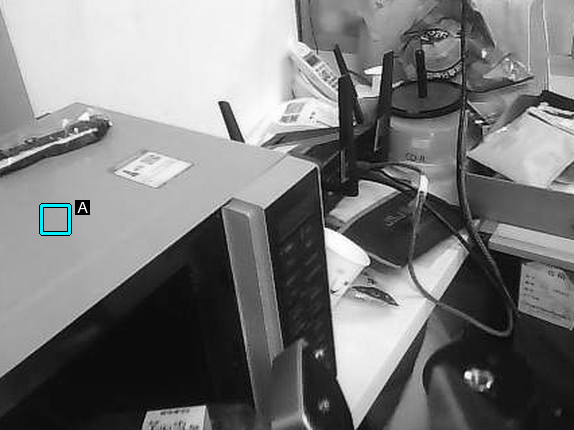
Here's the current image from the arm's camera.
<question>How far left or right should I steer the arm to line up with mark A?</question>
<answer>14.7cm to the left</answer>
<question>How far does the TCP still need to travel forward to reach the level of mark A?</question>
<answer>~31.1cm</answer>
